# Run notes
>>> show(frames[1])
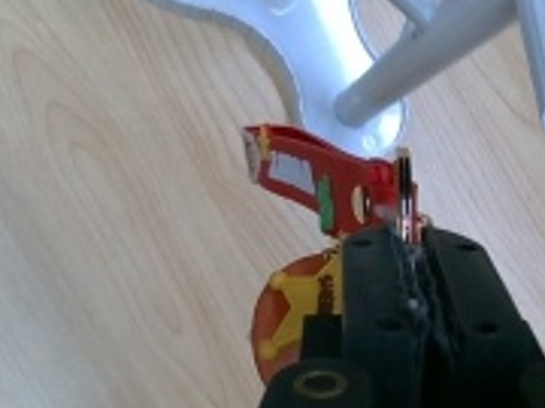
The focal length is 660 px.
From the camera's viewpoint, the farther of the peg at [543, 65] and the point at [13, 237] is the point at [13, 237].
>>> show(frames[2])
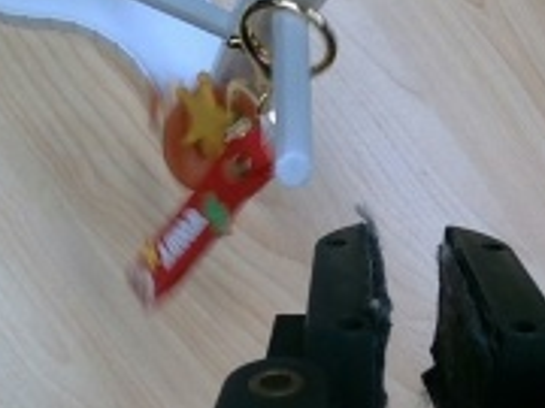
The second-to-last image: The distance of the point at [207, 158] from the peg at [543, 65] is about 8.6 inches.
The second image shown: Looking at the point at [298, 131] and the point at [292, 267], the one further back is the point at [292, 267].
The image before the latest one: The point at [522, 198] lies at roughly 14.3 inches from the camera.
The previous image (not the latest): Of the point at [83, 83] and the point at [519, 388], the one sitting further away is the point at [83, 83].
